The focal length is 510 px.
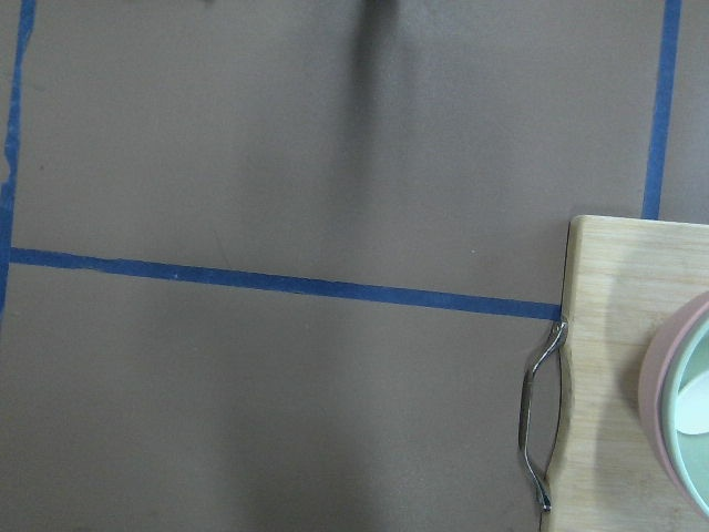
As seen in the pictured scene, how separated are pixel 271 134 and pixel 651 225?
0.768 ft

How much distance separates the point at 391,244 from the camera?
0.319m

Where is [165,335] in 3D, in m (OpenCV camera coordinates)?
(-0.120, 0.045, 0.323)

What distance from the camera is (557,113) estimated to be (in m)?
0.316

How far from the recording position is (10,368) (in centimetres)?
32.6

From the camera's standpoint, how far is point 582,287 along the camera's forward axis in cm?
30.2

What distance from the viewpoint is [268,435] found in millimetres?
322

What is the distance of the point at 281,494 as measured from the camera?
322 millimetres

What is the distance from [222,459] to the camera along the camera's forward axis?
32.3 cm

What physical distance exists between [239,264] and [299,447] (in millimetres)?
121

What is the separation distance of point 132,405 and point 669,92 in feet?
1.270

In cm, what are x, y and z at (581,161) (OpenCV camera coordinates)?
(13.9, -6.4, 31.6)

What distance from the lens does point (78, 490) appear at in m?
0.325

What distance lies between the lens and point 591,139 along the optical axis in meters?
0.316

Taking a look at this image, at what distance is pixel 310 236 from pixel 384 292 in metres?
0.058

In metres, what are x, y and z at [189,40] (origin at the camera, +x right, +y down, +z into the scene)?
(-0.104, -0.140, 0.321)

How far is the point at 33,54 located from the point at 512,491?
0.407 metres

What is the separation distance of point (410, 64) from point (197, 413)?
25.6 centimetres
